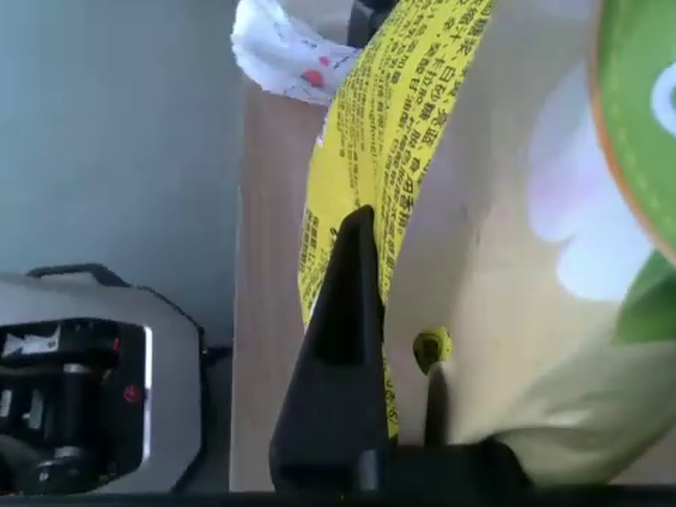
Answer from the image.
The spot at pixel (262, 410) appears at a camera distance of 0.38 m.
Out of the spot at pixel (123, 379) and the spot at pixel (158, 218), the one further from the camera is the spot at pixel (158, 218).
As the crow flies, the spot at pixel (158, 218) to the spot at pixel (62, 368) is 0.48 m.
